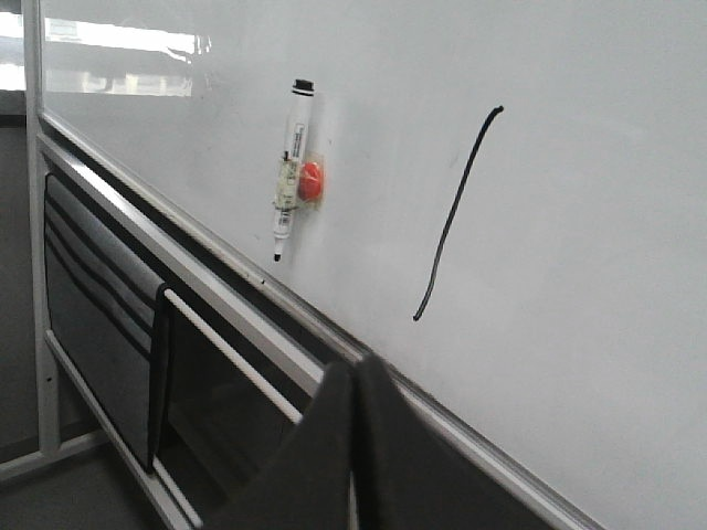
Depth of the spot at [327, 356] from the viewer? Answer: It's 42.3 centimeters away.
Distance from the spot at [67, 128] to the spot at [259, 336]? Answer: The distance is about 48.8 centimeters.
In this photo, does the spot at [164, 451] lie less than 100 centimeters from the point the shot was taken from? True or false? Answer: true
